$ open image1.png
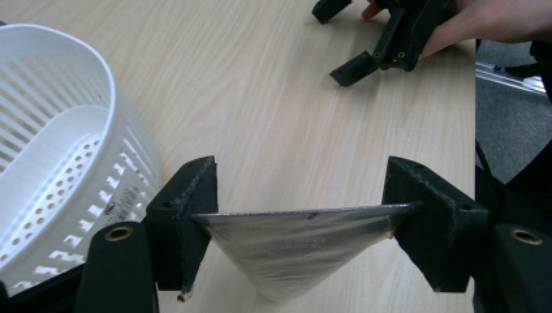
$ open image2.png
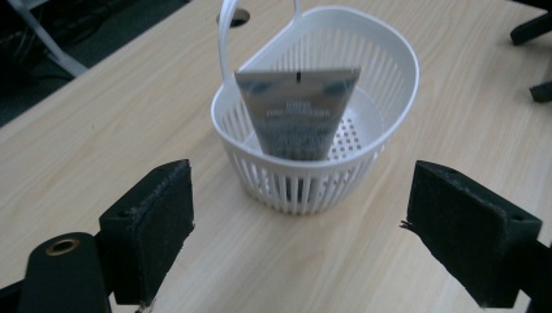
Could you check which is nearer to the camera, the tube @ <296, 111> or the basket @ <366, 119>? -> The tube.
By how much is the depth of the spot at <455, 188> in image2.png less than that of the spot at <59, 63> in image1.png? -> 10.9cm.
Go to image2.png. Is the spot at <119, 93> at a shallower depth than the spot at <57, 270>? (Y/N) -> N.
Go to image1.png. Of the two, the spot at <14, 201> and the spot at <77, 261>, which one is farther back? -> The spot at <14, 201>.
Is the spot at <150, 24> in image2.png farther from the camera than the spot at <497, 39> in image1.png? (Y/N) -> Y.
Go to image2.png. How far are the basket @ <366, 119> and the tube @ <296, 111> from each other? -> About 15.4cm.
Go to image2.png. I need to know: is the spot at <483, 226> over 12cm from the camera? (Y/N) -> N.
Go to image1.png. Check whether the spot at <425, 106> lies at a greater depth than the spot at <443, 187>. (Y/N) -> Y.
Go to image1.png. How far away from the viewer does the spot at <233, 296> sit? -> About 19.7cm.
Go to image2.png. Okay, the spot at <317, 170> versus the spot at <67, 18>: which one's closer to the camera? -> The spot at <317, 170>.
